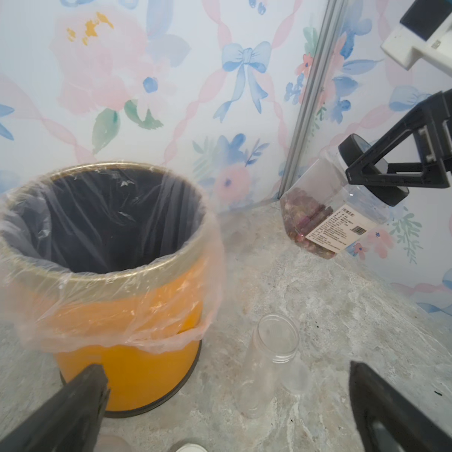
the black lid located at [352, 148] depth estimate ... 26.9 cm.
tool-frame up/down offset to the black lid located at [352, 148] ... 4.0 cm up.
sideways move to the black lid located at [352, 148] ... 13.2 cm right.
